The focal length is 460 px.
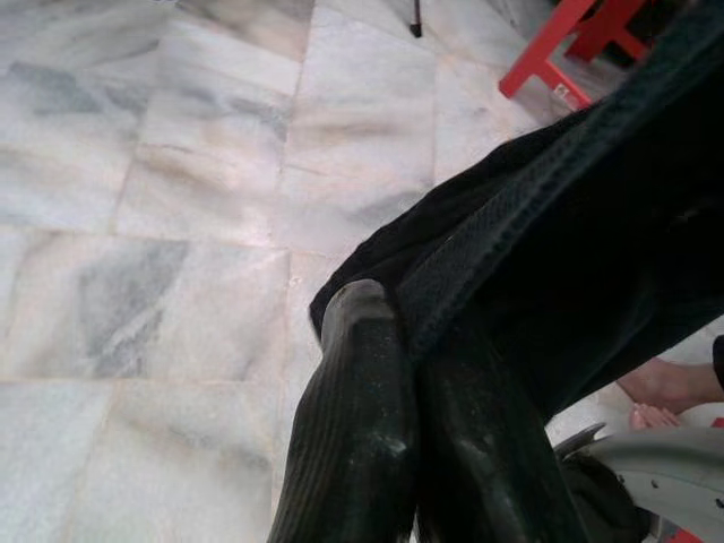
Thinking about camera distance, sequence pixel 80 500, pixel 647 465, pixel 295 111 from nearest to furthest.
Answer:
1. pixel 647 465
2. pixel 80 500
3. pixel 295 111

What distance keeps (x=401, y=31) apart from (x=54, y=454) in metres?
1.127

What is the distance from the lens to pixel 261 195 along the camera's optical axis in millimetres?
859

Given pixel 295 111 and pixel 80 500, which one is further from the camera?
pixel 295 111

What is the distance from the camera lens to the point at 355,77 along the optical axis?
103.9cm

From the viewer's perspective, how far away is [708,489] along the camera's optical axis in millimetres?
295

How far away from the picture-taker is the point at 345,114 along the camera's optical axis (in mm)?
986

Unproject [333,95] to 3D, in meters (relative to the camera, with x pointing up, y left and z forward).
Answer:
(0.388, 0.077, 1.001)

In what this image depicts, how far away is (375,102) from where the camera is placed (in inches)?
40.15

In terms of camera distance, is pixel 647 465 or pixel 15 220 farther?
pixel 15 220

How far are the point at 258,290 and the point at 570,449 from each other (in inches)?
21.11

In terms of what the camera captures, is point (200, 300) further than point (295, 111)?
No

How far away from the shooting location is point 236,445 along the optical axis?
675mm

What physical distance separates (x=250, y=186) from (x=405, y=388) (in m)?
0.853

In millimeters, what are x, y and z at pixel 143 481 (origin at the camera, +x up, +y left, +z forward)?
(-293, 313, 630)

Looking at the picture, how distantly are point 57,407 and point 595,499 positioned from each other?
685 mm

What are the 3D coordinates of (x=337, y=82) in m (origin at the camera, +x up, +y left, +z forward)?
(0.426, 0.068, 1.020)

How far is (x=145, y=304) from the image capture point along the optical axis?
72.8cm

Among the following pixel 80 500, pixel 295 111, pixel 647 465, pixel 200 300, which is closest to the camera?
pixel 647 465

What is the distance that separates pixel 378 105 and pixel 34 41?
700 millimetres

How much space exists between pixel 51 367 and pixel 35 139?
0.430 meters

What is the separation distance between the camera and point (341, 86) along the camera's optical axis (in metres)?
1.018

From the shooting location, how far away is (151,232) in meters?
0.782
